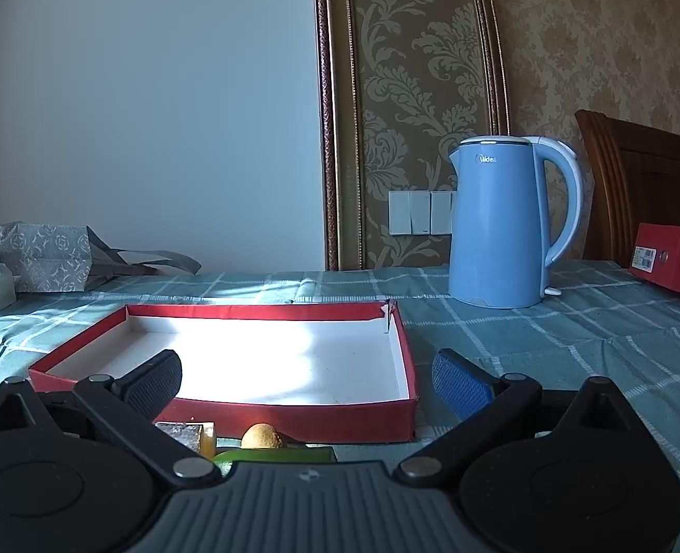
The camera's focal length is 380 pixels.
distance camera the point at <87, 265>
0.575 meters

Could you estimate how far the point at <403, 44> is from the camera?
0.717 meters

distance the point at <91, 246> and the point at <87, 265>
0.033 meters

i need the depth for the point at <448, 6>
0.699 meters

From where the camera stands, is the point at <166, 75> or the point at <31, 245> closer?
The point at <31, 245>

